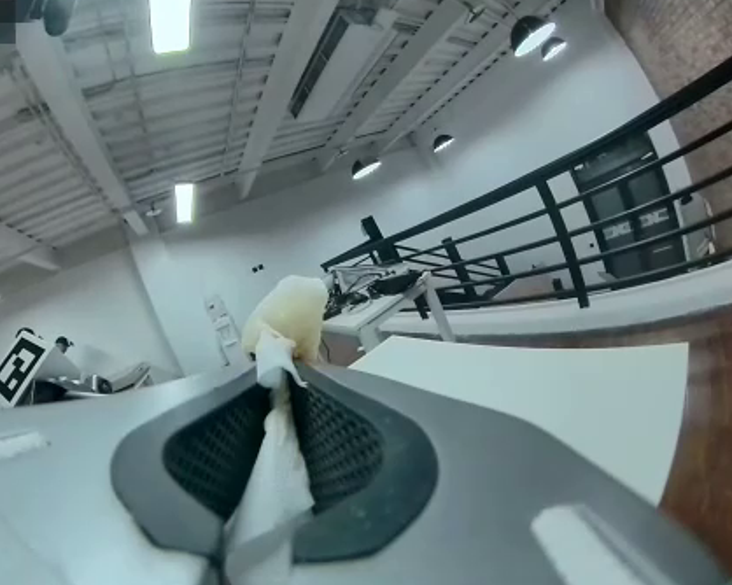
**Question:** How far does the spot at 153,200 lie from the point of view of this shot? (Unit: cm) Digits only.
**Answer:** 246.9

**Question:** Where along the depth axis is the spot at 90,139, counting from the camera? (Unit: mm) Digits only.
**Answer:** 975

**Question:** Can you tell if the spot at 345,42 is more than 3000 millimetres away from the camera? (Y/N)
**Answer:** N

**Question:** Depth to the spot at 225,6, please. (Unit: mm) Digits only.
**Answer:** 887

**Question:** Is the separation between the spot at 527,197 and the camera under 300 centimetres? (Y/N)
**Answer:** N

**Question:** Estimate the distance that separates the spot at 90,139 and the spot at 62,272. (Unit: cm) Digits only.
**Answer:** 264.2

